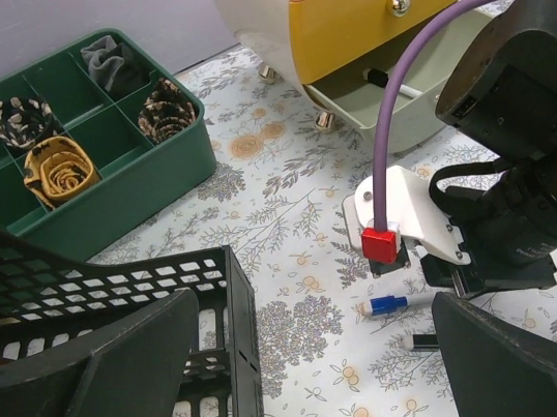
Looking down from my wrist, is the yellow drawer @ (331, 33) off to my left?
No.
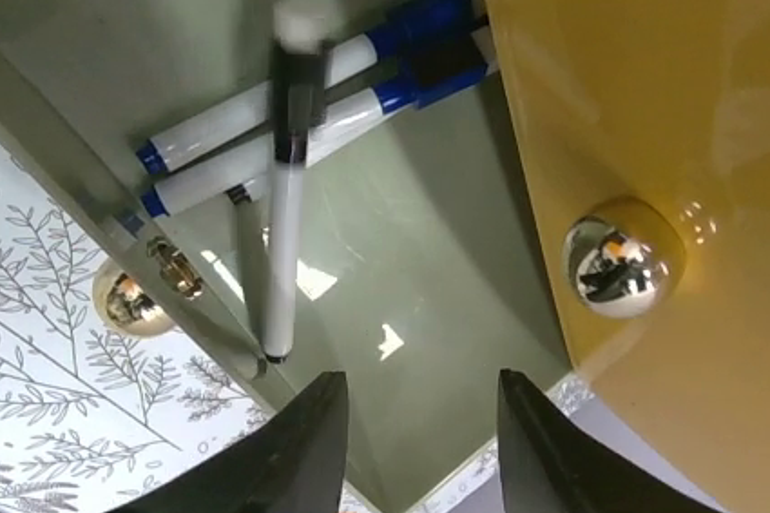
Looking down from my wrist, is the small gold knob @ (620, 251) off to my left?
No.
